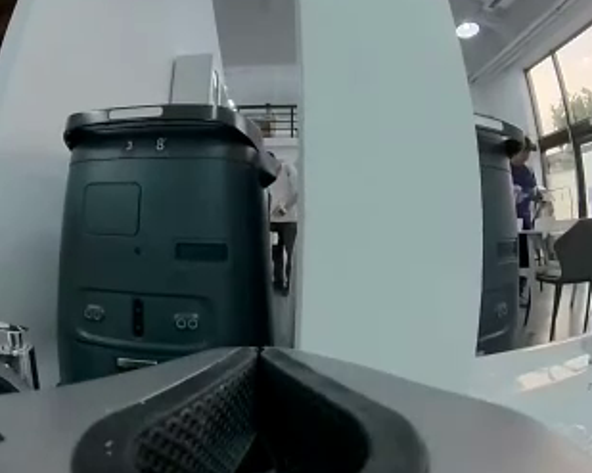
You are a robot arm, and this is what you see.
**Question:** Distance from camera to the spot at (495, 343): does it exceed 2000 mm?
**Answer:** No.

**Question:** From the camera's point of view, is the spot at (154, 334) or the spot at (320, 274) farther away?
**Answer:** The spot at (154, 334).

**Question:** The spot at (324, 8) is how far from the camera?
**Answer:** 298 mm.

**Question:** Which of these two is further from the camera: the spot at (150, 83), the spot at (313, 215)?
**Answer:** The spot at (150, 83).

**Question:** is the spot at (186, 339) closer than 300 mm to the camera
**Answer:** No.

